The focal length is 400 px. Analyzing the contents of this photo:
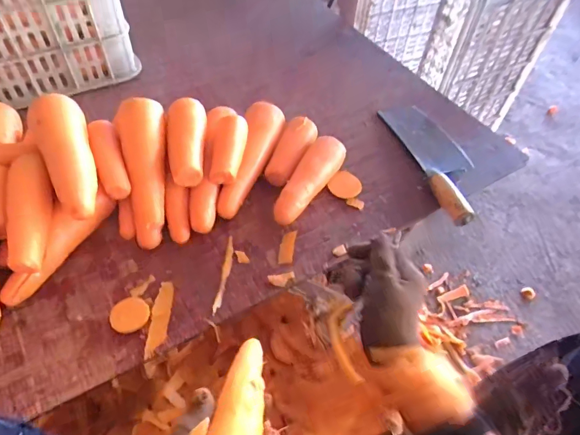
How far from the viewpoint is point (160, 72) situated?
2.417 ft

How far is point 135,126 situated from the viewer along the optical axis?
51.9 centimetres

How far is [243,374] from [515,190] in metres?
1.00

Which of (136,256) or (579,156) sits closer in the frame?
(136,256)

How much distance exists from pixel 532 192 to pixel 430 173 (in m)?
0.63

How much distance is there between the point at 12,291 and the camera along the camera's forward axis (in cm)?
44.8

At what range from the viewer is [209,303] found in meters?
0.48

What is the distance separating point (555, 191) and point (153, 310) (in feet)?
3.51

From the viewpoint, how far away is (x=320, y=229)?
552 mm

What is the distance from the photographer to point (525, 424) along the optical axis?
0.43 m

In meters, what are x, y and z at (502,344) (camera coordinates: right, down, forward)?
(0.431, 0.258, 0.825)

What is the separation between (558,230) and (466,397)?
2.733 feet

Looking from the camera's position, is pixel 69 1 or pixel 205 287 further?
pixel 69 1

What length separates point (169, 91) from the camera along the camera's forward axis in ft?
2.33

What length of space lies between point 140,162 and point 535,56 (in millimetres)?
912

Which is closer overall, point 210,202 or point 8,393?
point 8,393

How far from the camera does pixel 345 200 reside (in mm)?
581

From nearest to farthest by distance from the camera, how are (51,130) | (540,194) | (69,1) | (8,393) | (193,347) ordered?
1. (8,393)
2. (51,130)
3. (193,347)
4. (69,1)
5. (540,194)

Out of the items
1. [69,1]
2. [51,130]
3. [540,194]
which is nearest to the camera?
[51,130]

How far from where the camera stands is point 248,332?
566 mm

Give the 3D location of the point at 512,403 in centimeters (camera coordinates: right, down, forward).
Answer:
(24.9, 20.8, 45.4)

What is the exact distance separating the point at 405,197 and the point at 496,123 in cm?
65.6

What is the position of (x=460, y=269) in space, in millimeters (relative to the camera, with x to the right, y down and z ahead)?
(395, 121, 942)
